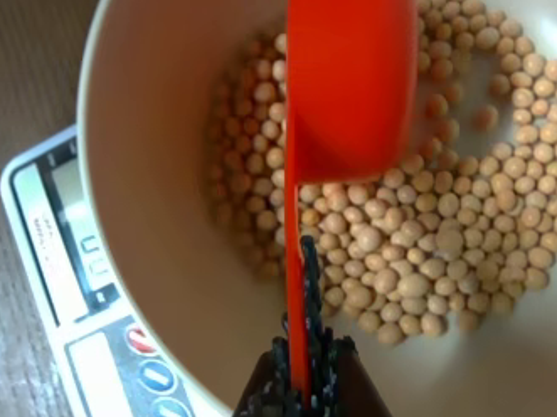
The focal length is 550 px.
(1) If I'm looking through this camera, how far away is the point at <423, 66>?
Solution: I'd say 175 mm.
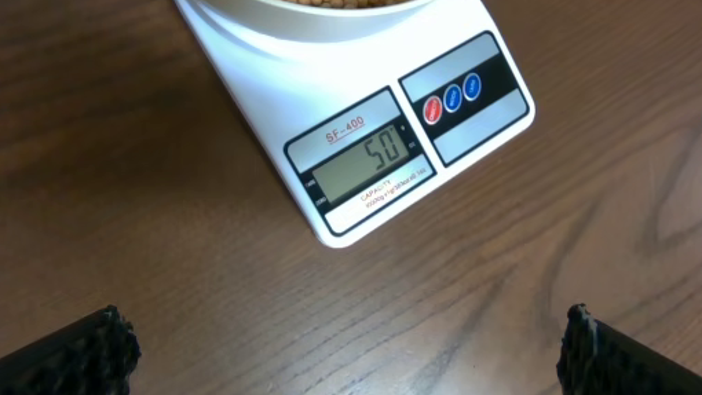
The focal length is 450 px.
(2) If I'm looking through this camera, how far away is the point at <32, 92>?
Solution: I'd say 208 mm.
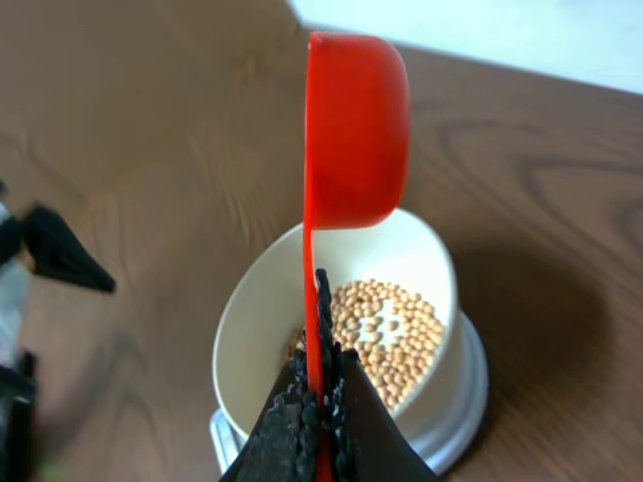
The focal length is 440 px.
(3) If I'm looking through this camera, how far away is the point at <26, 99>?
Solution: I'd say 790 mm.
